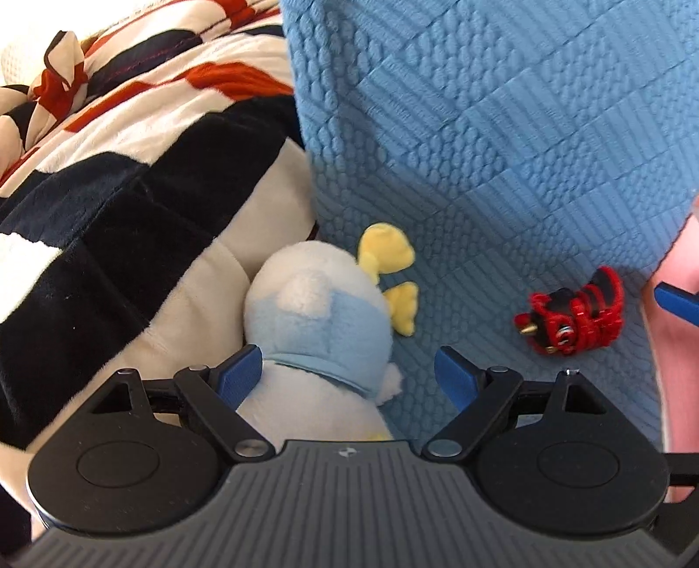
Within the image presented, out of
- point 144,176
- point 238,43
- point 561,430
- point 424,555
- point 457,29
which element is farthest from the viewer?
point 238,43

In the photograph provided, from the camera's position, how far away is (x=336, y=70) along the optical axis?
0.187 meters

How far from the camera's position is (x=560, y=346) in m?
0.228

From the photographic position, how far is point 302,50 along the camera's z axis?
17.6 cm

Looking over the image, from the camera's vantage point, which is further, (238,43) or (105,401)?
(238,43)

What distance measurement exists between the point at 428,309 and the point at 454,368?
0.185 meters

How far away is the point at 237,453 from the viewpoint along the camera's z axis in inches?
2.43

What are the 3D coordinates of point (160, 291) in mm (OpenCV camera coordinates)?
(-110, 2, 169)

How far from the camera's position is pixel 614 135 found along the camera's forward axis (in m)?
0.168

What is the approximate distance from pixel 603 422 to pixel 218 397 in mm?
104

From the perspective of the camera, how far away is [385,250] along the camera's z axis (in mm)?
259

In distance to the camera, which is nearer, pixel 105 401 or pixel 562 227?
pixel 105 401

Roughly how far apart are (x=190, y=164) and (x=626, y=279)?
0.407 metres

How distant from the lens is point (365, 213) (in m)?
0.279

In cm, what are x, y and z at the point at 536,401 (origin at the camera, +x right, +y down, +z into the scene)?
(5.6, 3.5, 8.5)

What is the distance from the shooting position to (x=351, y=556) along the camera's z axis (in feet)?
0.124

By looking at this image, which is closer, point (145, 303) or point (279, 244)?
point (145, 303)

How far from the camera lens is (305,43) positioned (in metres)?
0.171

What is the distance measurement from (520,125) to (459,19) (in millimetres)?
88

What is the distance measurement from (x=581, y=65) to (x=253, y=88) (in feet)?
0.950

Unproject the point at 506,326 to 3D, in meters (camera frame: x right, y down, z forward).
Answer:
(0.144, 0.036, 0.282)

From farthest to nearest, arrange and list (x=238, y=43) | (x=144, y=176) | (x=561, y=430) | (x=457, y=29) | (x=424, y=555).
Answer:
(x=238, y=43) > (x=144, y=176) > (x=457, y=29) > (x=561, y=430) > (x=424, y=555)

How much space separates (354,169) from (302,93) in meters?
0.074
